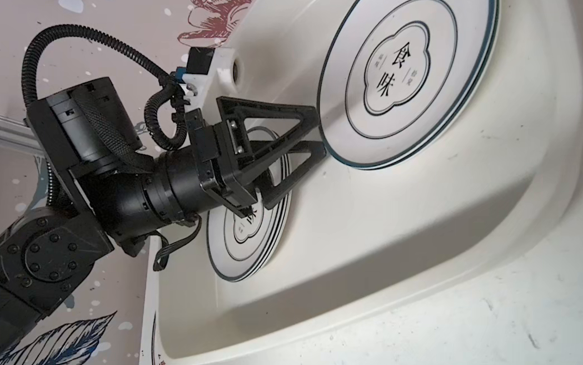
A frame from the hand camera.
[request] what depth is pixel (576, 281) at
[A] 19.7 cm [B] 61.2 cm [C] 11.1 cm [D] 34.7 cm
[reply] [A]
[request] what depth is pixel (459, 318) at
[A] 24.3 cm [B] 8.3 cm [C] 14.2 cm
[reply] [A]
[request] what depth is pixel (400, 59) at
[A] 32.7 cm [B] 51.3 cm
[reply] [A]
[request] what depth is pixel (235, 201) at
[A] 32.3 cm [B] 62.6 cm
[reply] [A]
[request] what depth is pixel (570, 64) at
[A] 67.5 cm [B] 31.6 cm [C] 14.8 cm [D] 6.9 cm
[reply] [C]
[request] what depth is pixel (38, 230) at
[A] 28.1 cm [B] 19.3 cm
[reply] [A]
